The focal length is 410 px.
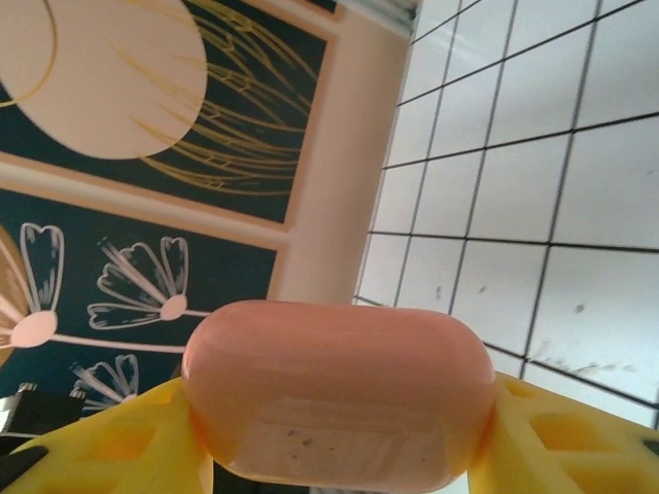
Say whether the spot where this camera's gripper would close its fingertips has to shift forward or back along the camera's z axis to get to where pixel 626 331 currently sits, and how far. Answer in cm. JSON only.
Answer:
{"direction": "forward", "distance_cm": 18.6}

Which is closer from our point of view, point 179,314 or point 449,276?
point 449,276

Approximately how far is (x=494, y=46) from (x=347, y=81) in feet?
0.901

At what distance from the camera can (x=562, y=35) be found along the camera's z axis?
38.2 cm

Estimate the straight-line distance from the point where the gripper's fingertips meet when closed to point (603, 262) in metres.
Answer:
0.294

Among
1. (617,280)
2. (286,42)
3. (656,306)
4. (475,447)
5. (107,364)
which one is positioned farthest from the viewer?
(286,42)

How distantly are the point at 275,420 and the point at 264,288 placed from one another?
22.85 inches

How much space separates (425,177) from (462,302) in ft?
0.593

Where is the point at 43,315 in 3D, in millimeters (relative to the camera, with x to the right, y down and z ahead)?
(-372, 84, 525)

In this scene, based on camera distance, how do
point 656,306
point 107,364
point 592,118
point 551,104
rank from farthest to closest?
point 107,364 → point 551,104 → point 592,118 → point 656,306

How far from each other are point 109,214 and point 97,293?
4.30 inches

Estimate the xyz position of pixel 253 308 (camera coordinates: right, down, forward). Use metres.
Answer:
(-0.014, 0.011, 0.077)

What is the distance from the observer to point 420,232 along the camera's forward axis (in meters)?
0.512

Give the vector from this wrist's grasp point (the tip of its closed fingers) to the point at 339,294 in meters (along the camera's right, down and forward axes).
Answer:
(0.014, 0.037, 0.575)

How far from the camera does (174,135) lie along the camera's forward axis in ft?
1.892

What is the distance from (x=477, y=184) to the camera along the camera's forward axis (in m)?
0.440

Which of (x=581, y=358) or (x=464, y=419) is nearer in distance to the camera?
(x=464, y=419)

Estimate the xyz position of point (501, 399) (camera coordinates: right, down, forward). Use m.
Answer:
(0.032, 0.028, 0.076)

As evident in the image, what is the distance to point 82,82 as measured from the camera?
52.5 centimetres

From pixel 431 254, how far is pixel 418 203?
8.0 centimetres

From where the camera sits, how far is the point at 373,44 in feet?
2.271

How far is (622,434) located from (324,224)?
62.1 cm

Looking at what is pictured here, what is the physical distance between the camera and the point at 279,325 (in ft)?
0.242

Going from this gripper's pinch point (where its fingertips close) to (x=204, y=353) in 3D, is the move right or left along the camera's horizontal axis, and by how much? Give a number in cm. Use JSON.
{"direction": "left", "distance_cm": 2.5}

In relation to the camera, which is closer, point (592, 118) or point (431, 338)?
point (431, 338)

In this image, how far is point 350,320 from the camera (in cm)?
7.5

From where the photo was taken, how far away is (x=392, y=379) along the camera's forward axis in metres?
0.070
